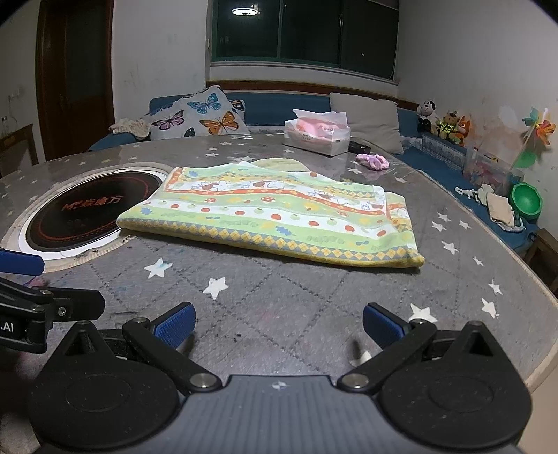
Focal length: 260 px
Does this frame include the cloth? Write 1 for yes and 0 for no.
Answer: 1
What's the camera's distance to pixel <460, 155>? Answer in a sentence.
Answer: It's about 154 cm away.
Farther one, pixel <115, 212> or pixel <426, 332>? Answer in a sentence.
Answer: Pixel <115, 212> is farther.
